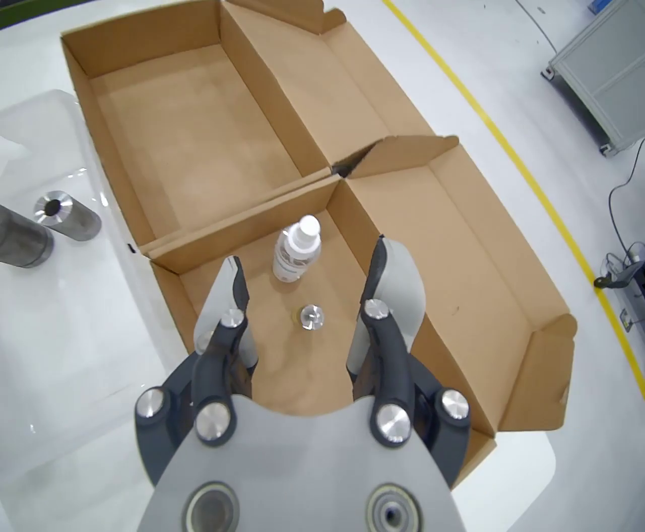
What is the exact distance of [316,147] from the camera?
279mm

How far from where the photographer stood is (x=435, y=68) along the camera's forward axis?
1492 millimetres

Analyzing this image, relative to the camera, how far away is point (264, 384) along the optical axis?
26.3 centimetres

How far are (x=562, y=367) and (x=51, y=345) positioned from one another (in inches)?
22.84

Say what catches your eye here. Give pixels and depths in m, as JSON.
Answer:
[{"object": "small white bottle", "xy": [298, 250], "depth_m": 0.192}]

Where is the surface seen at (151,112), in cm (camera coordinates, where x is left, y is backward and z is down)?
(22.6, -32.0, -20.0)

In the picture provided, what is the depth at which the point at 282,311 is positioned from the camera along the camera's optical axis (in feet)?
0.943

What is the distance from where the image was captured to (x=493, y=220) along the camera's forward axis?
1.214 feet

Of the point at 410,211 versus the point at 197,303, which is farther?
the point at 410,211

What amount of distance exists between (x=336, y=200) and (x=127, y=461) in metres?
0.359

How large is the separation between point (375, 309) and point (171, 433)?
0.073m

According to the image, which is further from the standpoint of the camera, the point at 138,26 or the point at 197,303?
the point at 138,26

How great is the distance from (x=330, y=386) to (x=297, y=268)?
15.4 centimetres

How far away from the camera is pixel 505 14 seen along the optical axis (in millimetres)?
2166

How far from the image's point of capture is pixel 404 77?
137.5cm

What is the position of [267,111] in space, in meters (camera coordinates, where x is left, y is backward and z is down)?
(0.067, -0.338, -0.207)

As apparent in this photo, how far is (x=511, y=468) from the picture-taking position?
29.4 centimetres

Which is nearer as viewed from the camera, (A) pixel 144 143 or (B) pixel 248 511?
(B) pixel 248 511
